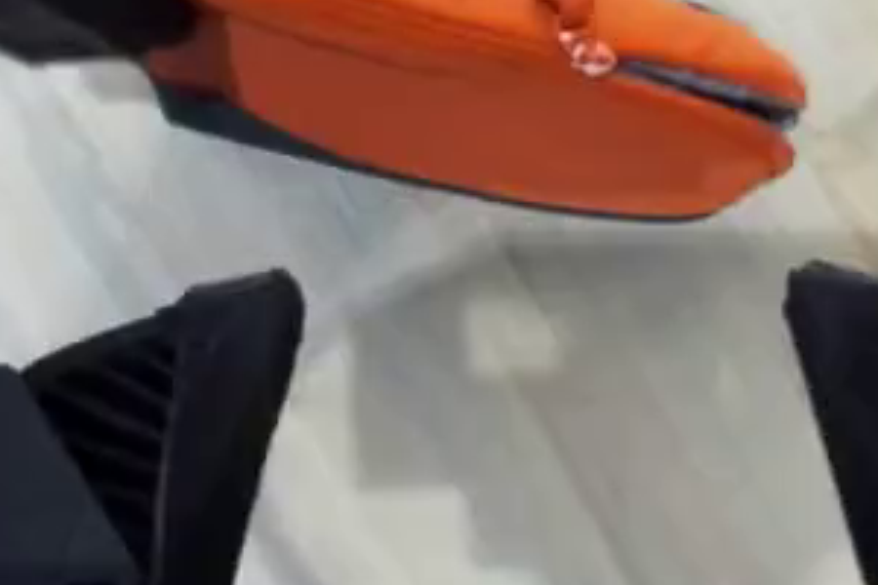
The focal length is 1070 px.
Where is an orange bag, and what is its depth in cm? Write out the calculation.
Pixel: (475, 71)
Edges: (204, 28), (802, 103)
Size in pixels = √((802 - 204)² + (103 - 28)²) = 603 px
True size ≈ 18.8 cm
Depth = focal length · true size / size in pixels = 1070 · 18.8 / 603 = 33.4 cm
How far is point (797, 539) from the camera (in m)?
0.406
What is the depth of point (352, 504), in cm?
40.3
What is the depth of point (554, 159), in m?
0.341
